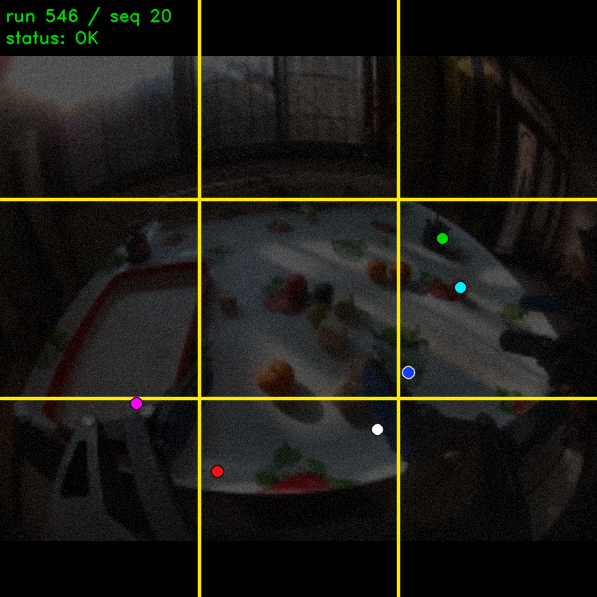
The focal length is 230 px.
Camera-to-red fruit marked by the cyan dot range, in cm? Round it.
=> Depth: 30 cm.
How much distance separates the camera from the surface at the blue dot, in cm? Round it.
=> 22 cm or so.
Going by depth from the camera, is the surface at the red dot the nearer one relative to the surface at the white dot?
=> Yes.
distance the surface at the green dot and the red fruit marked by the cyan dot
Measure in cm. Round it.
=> Looks like 17 cm.
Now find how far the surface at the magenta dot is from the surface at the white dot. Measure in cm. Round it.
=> Close to 25 cm.
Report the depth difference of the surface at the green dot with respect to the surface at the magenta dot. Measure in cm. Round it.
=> Around 22 cm deeper.
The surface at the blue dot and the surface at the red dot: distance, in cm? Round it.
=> The distance is about 22 cm.
